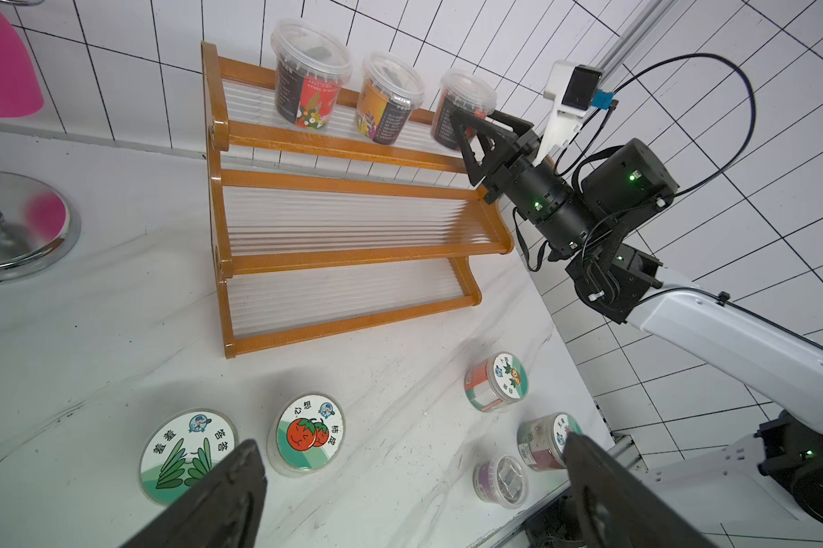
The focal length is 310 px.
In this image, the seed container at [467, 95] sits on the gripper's right.
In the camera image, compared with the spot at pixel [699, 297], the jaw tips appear lower.
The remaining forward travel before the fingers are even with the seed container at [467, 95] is 0.33 m.
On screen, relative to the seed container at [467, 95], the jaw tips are lower.
